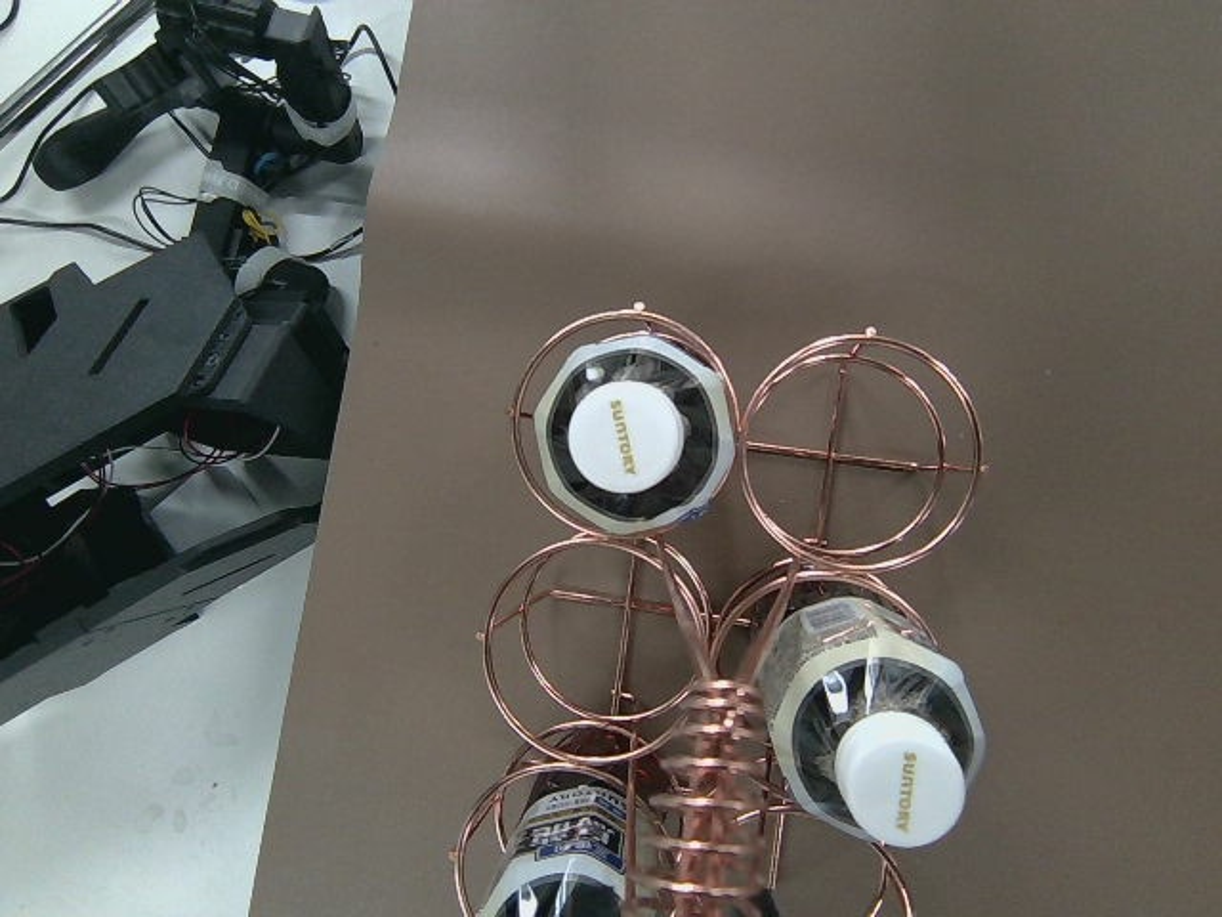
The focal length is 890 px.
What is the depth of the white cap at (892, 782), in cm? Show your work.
Physical size ~ 2.9 cm
Endpoints: (847, 805), (951, 753)
Size in the image = sqrt((951 - 847)**2 + (805 - 753)**2) = 116 px
Distance = focal length * physical size / size in the image = 890 * 2.9 / 116 = 22.2 cm
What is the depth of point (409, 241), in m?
0.47
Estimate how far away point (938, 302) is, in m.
0.43
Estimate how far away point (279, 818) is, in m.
0.48
